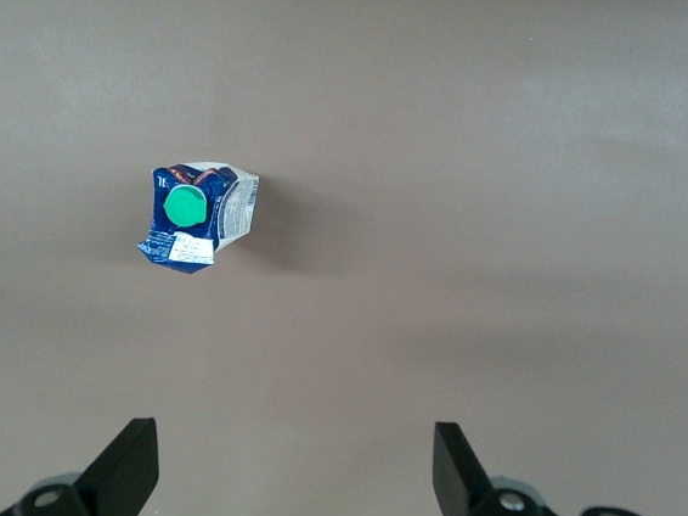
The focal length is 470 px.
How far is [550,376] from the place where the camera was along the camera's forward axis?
624mm

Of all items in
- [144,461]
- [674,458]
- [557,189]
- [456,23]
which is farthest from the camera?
[674,458]

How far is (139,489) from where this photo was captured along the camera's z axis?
0.136 meters

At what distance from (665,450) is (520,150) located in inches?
18.28

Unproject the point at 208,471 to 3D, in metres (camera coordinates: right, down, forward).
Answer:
(-0.188, 0.295, 0.640)

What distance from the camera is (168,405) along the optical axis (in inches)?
24.35

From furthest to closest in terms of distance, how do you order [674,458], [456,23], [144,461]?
[674,458], [456,23], [144,461]

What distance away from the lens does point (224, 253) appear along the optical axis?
1.897ft

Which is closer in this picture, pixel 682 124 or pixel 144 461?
pixel 144 461

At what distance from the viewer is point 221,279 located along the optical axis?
0.585 meters

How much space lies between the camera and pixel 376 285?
0.592 m

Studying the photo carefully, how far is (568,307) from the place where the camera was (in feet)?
1.985

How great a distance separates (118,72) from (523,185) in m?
0.492

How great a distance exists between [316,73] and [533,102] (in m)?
0.254

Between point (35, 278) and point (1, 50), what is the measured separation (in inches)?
10.51

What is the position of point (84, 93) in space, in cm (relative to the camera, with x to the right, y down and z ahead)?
(-30.1, -19.1, 53.4)

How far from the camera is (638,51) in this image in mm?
544

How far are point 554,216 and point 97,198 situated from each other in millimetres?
557

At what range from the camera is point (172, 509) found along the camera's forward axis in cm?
65.1

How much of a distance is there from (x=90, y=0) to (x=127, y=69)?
0.081 meters

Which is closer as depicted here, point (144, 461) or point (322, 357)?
point (144, 461)

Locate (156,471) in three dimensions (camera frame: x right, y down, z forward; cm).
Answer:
(-6.7, 7.6, 16.4)
